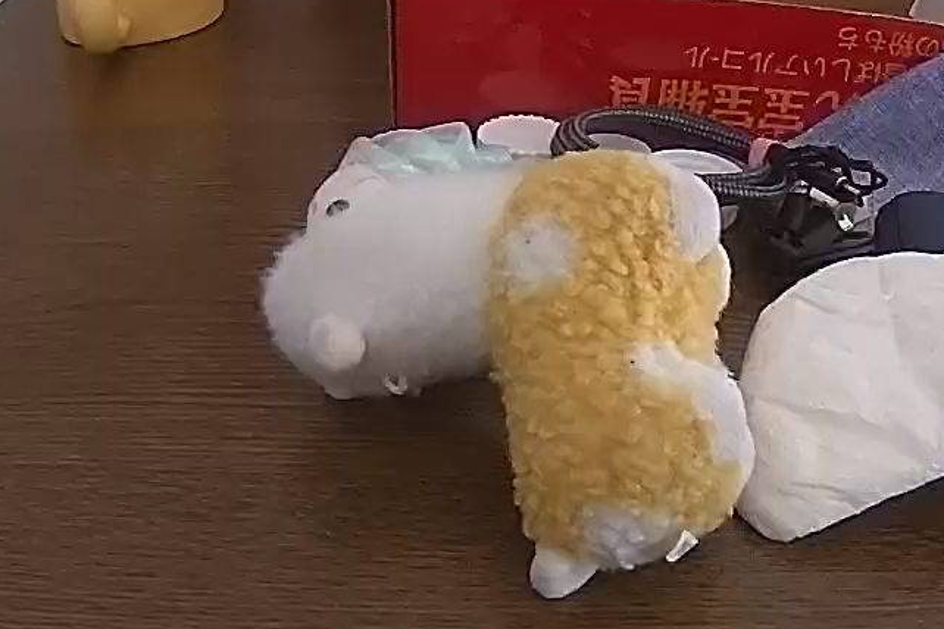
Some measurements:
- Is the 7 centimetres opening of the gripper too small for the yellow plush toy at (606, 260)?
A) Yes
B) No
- B
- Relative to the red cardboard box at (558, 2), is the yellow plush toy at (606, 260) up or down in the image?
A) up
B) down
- B
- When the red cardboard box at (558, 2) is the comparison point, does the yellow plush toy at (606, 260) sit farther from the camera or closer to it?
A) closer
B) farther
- A
